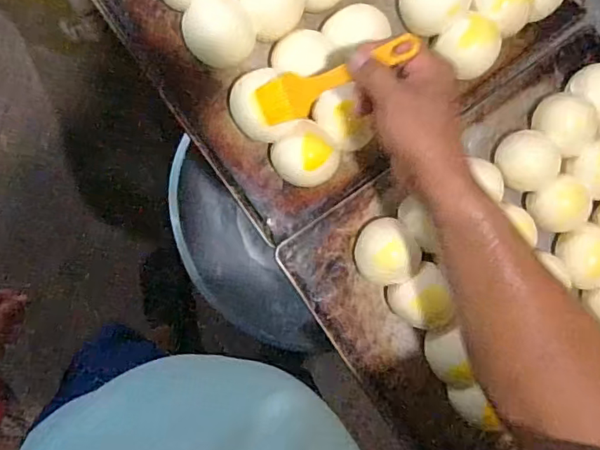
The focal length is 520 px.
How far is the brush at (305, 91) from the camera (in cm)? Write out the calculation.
Opposite edges: (255, 101), (422, 46)
Physical span parallel to the image plane ≈ 15.2 cm
Span in pixels = √((422 - 255)² + (101 - 46)²) = 176 px
Depth = focal length · physical span / span in pixels = 520 · 15.2 / 176 = 44.9 cm
